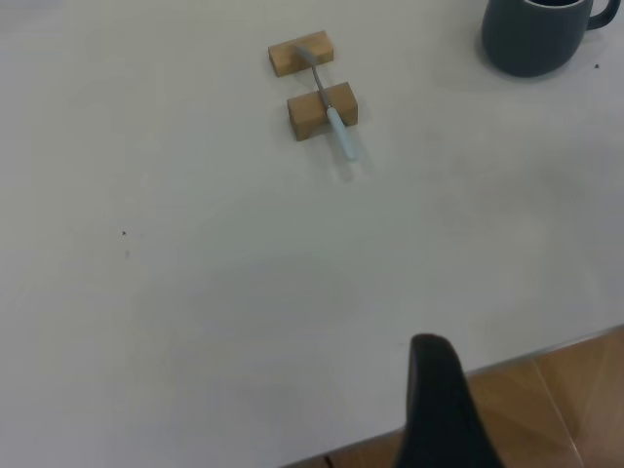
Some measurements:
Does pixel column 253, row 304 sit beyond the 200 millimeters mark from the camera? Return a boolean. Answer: true
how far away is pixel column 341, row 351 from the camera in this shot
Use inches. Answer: 18.3 inches
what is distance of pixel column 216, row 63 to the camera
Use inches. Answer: 23.6 inches
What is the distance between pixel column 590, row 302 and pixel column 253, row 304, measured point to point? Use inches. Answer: 10.4 inches
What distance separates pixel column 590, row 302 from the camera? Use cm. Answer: 46.7 centimeters
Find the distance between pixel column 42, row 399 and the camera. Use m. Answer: 0.464 meters
